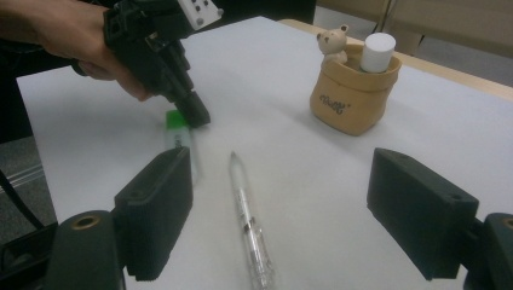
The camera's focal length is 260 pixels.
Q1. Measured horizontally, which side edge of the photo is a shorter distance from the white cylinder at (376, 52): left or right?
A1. Right

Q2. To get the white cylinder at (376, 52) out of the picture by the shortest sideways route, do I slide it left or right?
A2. Right

